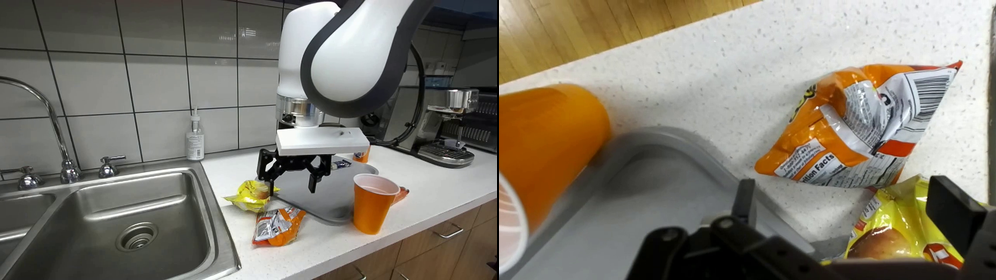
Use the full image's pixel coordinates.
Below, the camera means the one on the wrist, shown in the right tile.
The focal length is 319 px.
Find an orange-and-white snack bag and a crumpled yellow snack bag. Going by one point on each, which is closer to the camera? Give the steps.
Orange-and-white snack bag: pixel (849, 126), depth: about 21.2 cm
Crumpled yellow snack bag: pixel (910, 219), depth: about 24.7 cm
Compare the depths: 21.2 < 24.7
Closer to the camera: orange-and-white snack bag
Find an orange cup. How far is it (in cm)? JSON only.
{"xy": [551, 145], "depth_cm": 18.1}
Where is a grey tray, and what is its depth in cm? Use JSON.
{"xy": [665, 183], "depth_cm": 27.6}
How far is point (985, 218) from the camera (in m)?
0.111
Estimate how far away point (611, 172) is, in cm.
26.7
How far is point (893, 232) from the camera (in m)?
0.250
